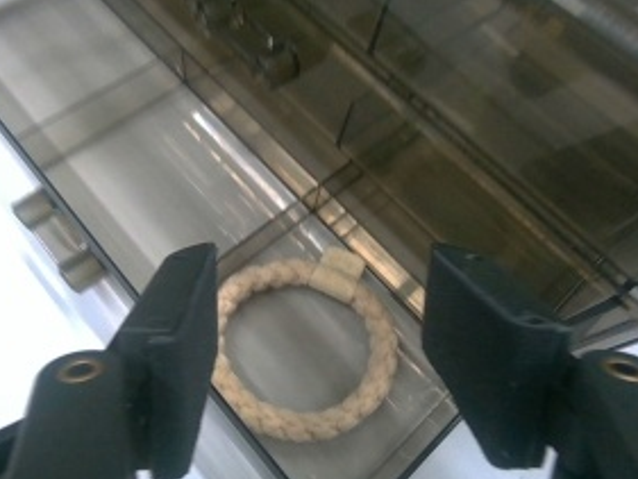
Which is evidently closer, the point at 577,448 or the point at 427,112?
the point at 577,448

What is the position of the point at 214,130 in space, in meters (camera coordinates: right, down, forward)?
(-0.039, -0.040, 0.180)

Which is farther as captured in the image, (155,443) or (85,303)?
(85,303)

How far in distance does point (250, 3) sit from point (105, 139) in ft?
0.243

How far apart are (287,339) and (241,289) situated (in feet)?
0.068

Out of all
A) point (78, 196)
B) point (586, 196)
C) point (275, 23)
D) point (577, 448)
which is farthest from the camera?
point (78, 196)

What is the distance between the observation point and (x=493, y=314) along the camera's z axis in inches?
3.04

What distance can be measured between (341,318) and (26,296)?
0.098m

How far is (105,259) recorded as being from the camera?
0.131m

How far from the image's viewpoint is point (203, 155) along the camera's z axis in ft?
0.572

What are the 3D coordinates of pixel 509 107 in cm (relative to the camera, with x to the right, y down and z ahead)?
(3.6, -2.5, 9.7)

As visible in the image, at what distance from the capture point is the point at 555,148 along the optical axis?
3.75 inches

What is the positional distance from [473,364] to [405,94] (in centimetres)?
6.2

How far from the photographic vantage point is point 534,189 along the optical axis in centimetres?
10.4

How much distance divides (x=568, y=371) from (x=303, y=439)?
7.9 cm

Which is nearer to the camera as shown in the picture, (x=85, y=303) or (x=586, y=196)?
(x=586, y=196)

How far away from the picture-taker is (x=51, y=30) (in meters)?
0.187

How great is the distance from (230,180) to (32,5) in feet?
0.375

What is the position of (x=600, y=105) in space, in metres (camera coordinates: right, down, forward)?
(0.045, -0.022, 0.084)

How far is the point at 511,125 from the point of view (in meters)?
0.099

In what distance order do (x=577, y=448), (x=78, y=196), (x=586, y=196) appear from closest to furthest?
(x=577, y=448), (x=586, y=196), (x=78, y=196)

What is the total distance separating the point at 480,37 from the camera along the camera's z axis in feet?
0.305

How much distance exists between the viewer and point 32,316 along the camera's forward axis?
0.460 ft
